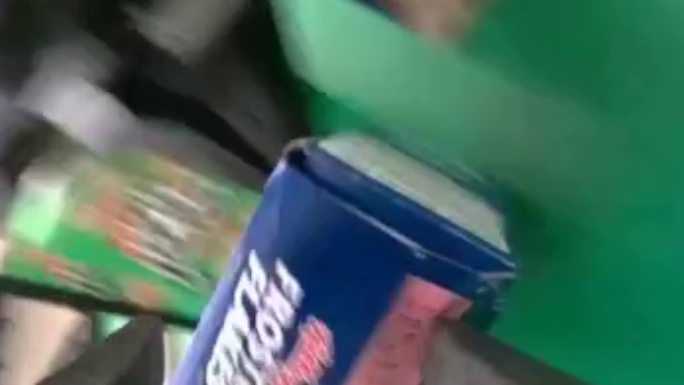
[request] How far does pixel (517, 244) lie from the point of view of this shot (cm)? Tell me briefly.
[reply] The camera is separated from pixel (517, 244) by 21.0 centimeters.
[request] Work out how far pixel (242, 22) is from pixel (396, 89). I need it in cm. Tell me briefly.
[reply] Straight-line distance, pixel (242, 22) to pixel (396, 89): 13.9 centimeters.
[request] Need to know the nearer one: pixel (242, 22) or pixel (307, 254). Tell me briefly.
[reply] Of pixel (307, 254) and pixel (242, 22), the one nearer the lens is pixel (307, 254).
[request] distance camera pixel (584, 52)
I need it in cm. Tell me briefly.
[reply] Relative to the camera, pixel (584, 52) sits at a depth of 21.4 centimeters.
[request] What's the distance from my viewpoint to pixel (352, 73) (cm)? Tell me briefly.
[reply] Pixel (352, 73) is at a depth of 32.0 centimeters.
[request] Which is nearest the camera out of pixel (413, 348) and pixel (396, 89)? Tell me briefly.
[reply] Of pixel (413, 348) and pixel (396, 89), the camera is closer to pixel (413, 348).
